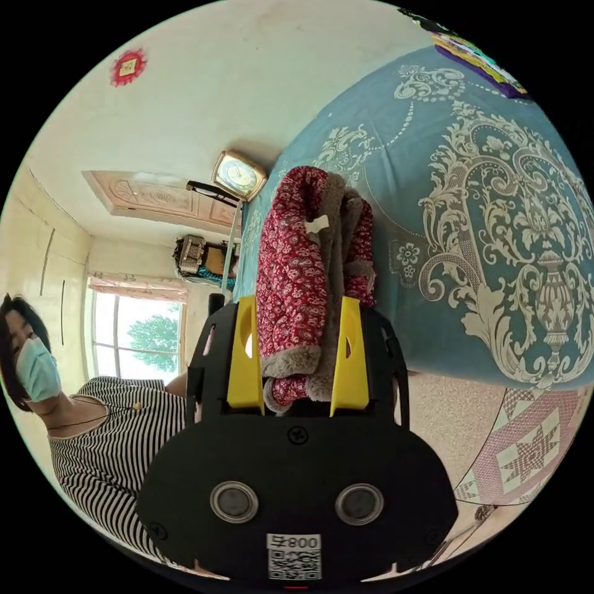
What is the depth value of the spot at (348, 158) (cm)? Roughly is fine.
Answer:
About 34 centimeters.
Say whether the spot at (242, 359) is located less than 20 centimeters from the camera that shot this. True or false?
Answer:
True.
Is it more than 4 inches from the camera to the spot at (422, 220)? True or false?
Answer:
True.
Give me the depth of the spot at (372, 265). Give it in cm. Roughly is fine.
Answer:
About 26 centimeters.
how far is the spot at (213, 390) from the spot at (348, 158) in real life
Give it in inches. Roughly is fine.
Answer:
About 20 inches.
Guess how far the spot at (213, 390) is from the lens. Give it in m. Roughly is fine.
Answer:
About 0.06 meters.
